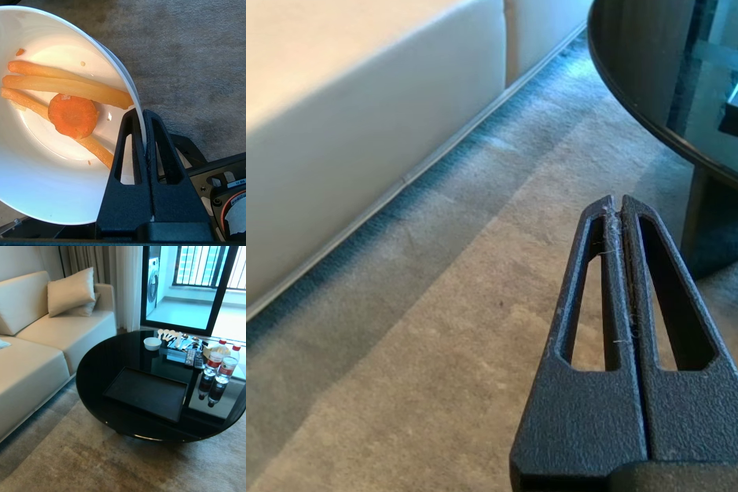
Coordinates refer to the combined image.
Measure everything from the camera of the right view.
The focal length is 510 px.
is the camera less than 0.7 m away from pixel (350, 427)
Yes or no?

No.

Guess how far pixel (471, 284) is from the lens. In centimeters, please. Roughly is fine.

~104 cm.

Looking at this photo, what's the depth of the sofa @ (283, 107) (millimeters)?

~742 mm.

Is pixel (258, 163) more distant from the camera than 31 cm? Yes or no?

Yes.

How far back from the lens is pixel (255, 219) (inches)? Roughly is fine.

~31 in.

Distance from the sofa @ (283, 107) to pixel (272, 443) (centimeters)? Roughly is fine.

~51 cm.

